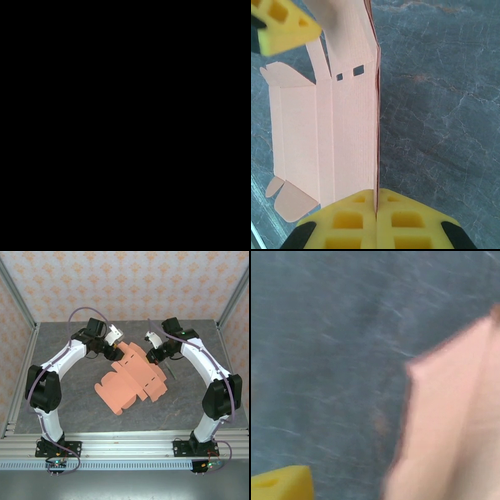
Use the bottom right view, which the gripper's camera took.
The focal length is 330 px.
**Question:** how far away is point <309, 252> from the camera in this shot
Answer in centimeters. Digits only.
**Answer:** 29.5

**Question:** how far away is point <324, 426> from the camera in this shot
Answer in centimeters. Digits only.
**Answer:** 25.4

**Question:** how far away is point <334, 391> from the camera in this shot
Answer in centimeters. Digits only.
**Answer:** 26.2

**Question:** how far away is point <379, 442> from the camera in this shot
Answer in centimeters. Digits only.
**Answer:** 25.4

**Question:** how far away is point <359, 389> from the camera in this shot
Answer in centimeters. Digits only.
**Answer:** 26.4

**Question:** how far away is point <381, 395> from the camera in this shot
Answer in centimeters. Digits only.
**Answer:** 26.4

